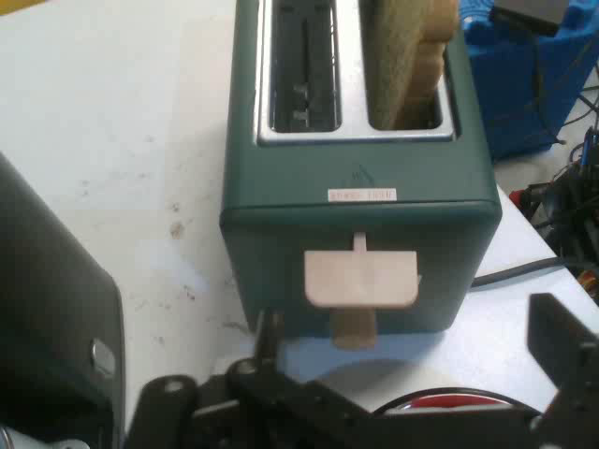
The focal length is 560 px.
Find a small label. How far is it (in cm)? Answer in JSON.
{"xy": [338, 195], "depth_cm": 25.7}
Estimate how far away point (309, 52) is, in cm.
40.4
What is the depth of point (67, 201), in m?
0.451
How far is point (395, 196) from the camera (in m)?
0.256
